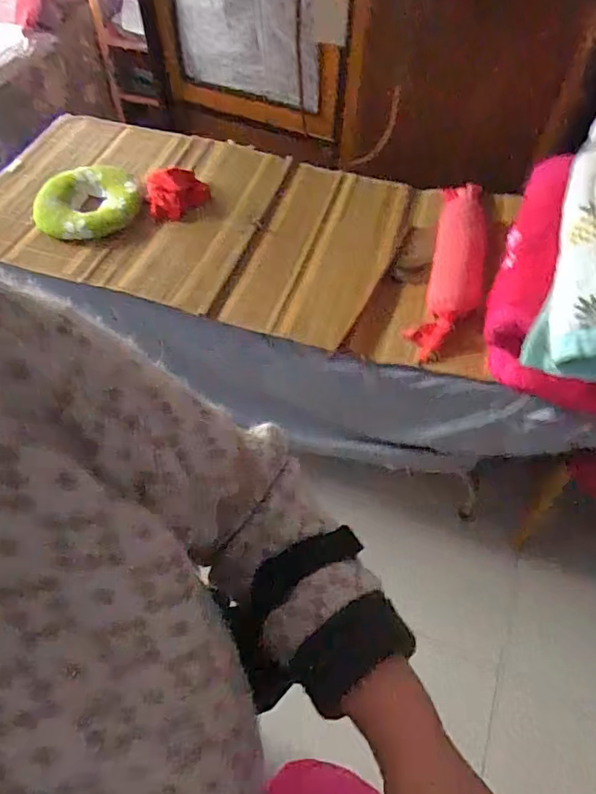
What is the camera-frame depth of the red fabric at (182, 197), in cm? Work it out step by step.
Edge pixels: (145, 193), (211, 193)
True span across the line of sight: about 15.0 cm
Span in pixels = 211 - 145 = 66 px
Focal length: about 530 px
Distance = focal length * true span / span in pixels = 530 * 15.0 / 66 = 120.5 cm
